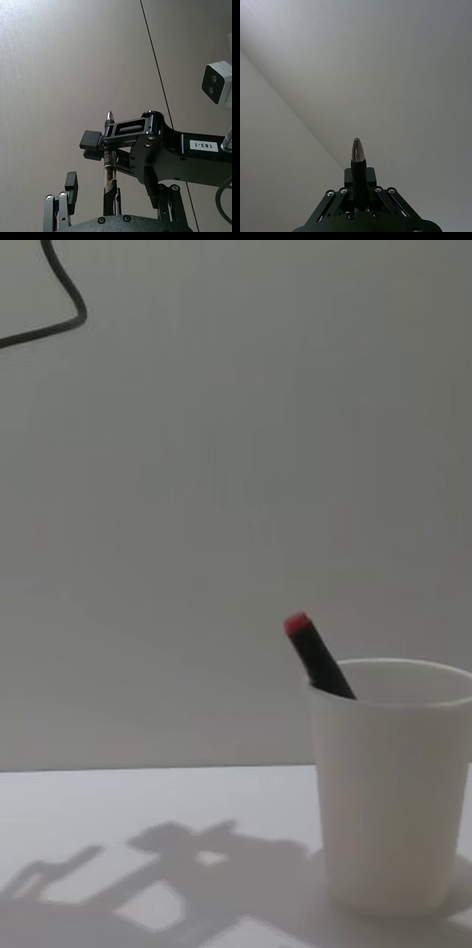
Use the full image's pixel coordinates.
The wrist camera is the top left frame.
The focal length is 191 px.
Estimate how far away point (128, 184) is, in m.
0.423
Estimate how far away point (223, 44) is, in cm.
71.9
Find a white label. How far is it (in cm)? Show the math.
Location: (201, 144)
Opposite edges: (190, 144), (217, 147)
Size in the image = sqrt((217 - 190)**2 + (147 - 144)**2) = 27 px
Actual size ~ 2.3 cm
Depth = focal length * actual size / size in the image = 191 * 2.3 / 27 = 16.3 cm
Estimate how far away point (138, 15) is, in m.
0.537
